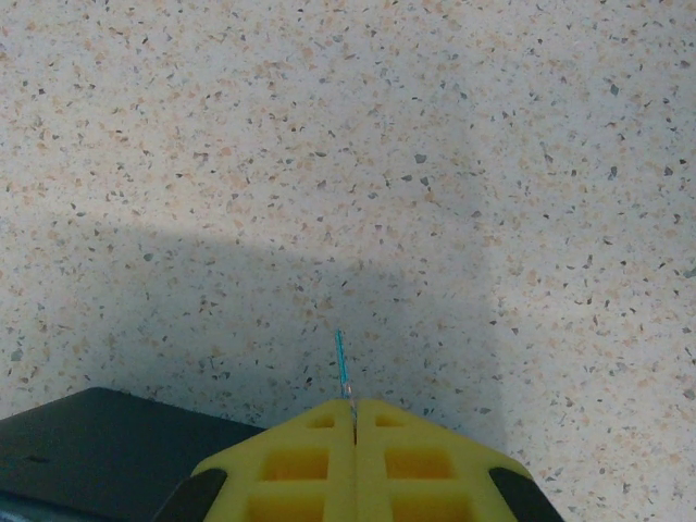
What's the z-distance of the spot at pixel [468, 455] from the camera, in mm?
The camera is 67mm from the spot at pixel [468, 455].
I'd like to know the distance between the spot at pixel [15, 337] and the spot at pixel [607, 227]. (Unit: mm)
Estimated: 228mm.
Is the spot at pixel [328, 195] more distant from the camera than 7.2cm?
yes
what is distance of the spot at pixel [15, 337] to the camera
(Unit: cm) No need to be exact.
16cm.
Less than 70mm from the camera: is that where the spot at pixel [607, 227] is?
no
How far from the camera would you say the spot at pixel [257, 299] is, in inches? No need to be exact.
It's roughly 6in from the lens.
